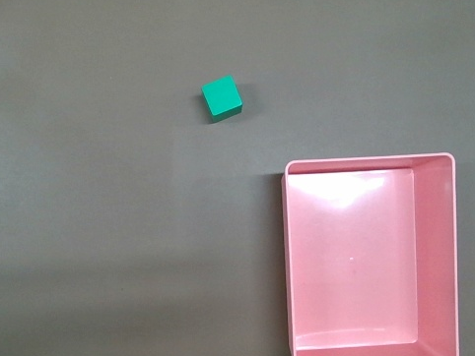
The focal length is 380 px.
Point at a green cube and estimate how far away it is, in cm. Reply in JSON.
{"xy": [221, 92], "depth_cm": 57.9}
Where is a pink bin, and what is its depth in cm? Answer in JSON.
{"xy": [370, 222], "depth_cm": 63.9}
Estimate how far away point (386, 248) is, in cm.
64.2
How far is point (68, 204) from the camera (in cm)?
63.2
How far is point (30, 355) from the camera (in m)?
0.646
